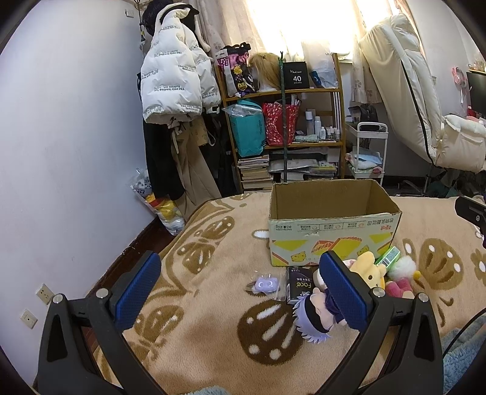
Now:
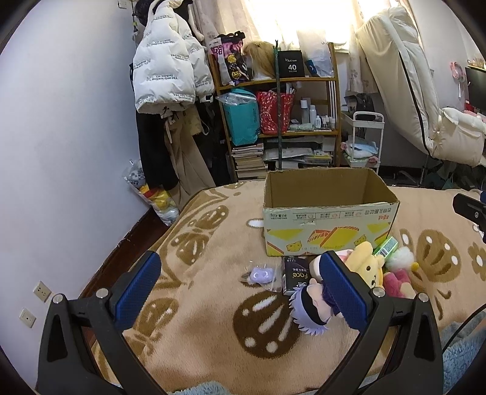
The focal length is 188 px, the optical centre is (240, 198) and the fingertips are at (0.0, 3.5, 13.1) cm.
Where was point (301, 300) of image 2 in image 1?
[304, 308]
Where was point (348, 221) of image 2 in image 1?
[351, 232]
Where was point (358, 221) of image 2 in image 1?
[361, 232]
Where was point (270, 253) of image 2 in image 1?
[275, 263]
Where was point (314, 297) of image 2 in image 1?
[317, 305]
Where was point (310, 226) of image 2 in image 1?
[314, 237]
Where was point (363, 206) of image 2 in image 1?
[365, 217]
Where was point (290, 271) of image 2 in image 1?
[294, 280]
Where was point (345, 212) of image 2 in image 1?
[348, 223]
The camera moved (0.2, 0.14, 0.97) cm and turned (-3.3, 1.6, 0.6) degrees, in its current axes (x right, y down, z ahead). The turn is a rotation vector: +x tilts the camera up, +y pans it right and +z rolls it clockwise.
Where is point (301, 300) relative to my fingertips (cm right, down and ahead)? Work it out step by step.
Match in image 1: (304, 308)
Lens distortion: too large to triangulate
Estimated depth ≈ 22.5 cm
Right of the camera ≈ 8.5 cm
Down from the camera ≈ 14.3 cm
Offset = (right, down, depth) - fingertips = (8.5, 14.3, 22.5) - (0.0, 3.5, 13.1) = (8.5, 10.8, 9.4) cm
Between the fingers? no
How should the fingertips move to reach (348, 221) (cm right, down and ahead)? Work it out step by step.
Match in image 1: (351, 232)
Lens distortion: too large to triangulate
Estimated depth ≈ 26.8 cm
Right of the camera ≈ 17.6 cm
Down from the camera ≈ 3.8 cm
Offset = (right, down, depth) - fingertips = (17.6, 3.8, 26.8) - (0.0, 3.5, 13.1) = (17.6, 0.3, 13.7) cm
Between the fingers? no
